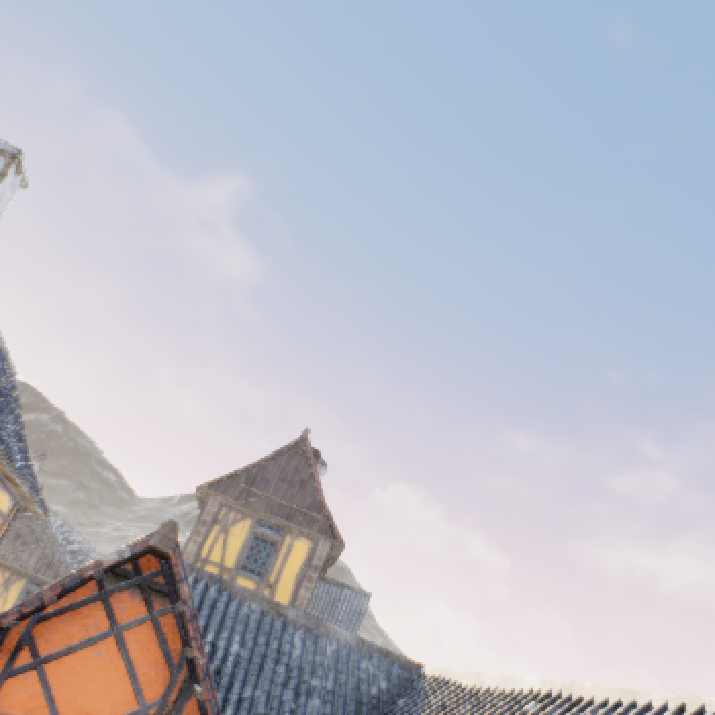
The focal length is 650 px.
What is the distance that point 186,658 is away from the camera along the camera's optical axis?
6.69 metres

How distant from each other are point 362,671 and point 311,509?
36.7 feet

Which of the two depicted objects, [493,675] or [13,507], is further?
[13,507]

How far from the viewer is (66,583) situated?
6.00m

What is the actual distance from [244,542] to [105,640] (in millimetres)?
13294

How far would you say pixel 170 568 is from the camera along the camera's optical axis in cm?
671

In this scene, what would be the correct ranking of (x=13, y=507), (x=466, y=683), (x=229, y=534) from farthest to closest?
(x=229, y=534), (x=13, y=507), (x=466, y=683)

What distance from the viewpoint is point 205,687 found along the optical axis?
19.8 feet

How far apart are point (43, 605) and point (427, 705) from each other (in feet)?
17.0

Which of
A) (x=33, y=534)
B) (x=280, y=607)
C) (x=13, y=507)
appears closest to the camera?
(x=280, y=607)

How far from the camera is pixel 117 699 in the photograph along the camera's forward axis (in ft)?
20.9

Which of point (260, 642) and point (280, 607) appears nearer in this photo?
point (260, 642)

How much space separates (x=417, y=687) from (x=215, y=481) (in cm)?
1215

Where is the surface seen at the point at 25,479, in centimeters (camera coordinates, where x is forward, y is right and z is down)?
(1142, -602, 227)

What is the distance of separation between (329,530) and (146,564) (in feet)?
45.1

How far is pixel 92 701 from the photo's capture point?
628 cm

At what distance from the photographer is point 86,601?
6.61m

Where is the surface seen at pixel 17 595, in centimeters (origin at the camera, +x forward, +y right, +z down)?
(2629, -1460, 1031)

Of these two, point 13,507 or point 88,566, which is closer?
point 88,566

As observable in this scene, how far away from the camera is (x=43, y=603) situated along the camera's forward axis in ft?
19.7

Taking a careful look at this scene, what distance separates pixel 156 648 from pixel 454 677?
4.47m

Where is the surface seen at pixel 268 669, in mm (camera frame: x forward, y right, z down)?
(8610, -1255, 4423)

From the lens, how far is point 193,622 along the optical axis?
6.22 metres
